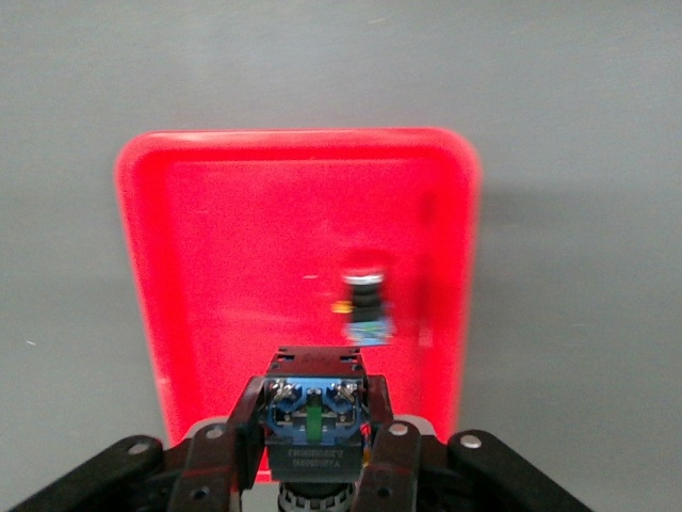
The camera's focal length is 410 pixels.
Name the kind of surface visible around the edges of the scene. A plain grey surface
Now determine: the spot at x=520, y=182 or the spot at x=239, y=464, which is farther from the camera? That would be the spot at x=520, y=182.
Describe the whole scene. A shallow red tray with rounded corners sits on a plain grey surface. Inside it is a small, blurry object with a black middle, a silvery band, a light blue part and a yellow bit on its side. Black gripper parts with a blue-and-black component between them reach in from the bottom of the view.
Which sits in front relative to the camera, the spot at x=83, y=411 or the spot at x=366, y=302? The spot at x=366, y=302 is nearer.
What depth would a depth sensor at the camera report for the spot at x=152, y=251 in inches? That's 13.1 inches.
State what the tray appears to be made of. Plastic
